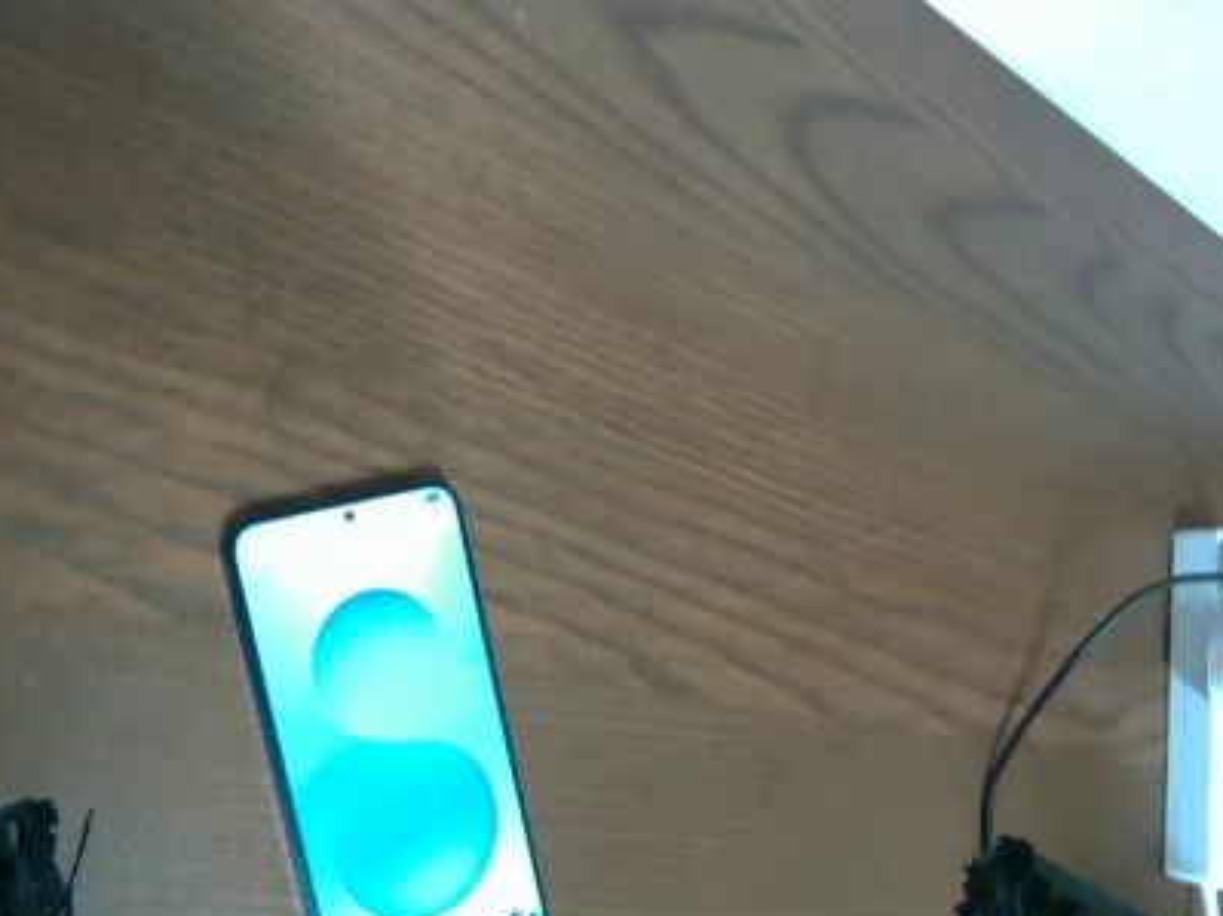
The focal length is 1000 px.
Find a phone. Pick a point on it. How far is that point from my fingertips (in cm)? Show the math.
Where the fingertips would meet: at (503, 905), depth ≈ 9.5 cm
Phone: at (354, 577), depth ≈ 29.3 cm
Forward = object depth − fingertip depth = 29.3 − 9.5 = 19.8 cm
Right of the fingertips ≈ -4.6 cm
Down from the fingertips ≈ -2.7 cm
Total distance = √(forward² + right² + down²) = √(19.8² + (-4.6)² + (-2.7)²) = 20.5 cm
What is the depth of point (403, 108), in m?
0.319
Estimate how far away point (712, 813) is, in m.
0.377
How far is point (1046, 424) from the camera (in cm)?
52.2
